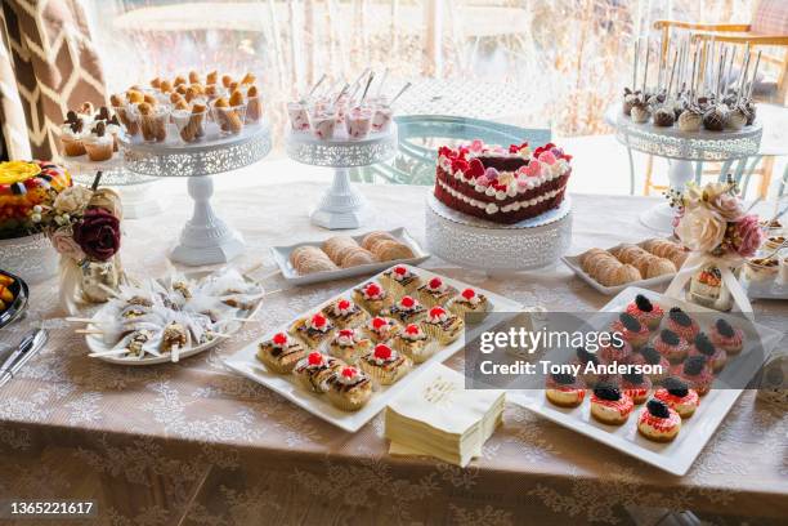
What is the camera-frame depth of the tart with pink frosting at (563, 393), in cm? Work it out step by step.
Edges: (545, 390), (586, 391)
True size across the view ≈ 7.5 cm
Size in pixels = √((586 - 545)² + (391 - 390)²) = 41 px
Focal length ≈ 740 px
Depth = focal length · true size / size in pixels = 740 · 7.5 / 41 = 135.4 cm
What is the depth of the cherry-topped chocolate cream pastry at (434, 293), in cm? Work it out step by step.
Edges: (422, 304), (446, 282)
True size across the view ≈ 7.4 cm
Size in pixels = √((446 - 422)² + (304 - 282)²) = 33 px
Depth = focal length · true size / size in pixels = 740 · 7.4 / 33 = 165.9 cm
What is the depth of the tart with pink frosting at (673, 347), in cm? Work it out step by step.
Edges: (658, 333), (686, 356)
True size across the view ≈ 7.3 cm
Size in pixels = √((686 - 658)² + (356 - 333)²) = 36 px
Depth = focal length · true size / size in pixels = 740 · 7.3 / 36 = 150.1 cm
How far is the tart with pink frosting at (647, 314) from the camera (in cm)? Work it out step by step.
Edges: (628, 303), (658, 326)
True size across the view ≈ 8.0 cm
Size in pixels = √((658 - 628)² + (326 - 303)²) = 38 px
Depth = focal length · true size / size in pixels = 740 · 8.0 / 38 = 155.8 cm
